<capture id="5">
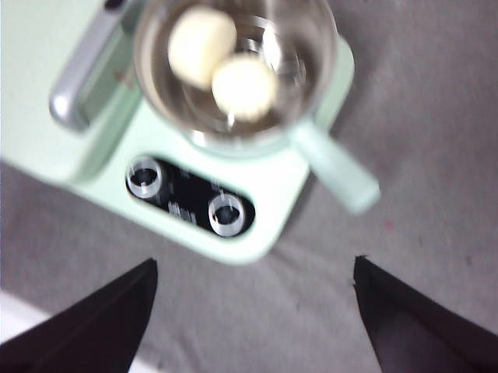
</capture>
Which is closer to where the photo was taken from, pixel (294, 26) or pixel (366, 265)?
pixel (366, 265)
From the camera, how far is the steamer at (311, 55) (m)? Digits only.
0.286
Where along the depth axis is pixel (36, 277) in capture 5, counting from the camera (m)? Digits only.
0.392
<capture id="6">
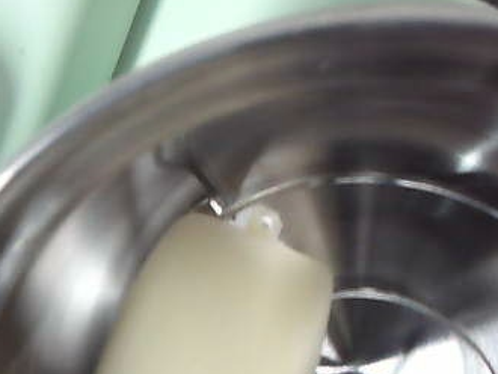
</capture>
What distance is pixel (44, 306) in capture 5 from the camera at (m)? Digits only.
0.388
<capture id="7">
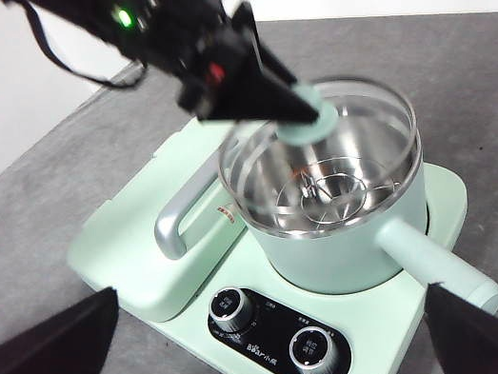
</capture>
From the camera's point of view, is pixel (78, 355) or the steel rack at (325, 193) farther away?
steel rack at (325, 193)
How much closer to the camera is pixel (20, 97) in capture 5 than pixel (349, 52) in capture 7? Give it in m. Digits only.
0.386
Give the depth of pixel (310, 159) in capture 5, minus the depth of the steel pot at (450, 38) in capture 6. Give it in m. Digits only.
0.191
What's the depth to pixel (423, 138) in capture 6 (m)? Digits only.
0.134
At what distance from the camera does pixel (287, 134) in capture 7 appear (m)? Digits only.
0.322
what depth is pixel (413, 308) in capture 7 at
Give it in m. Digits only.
0.319
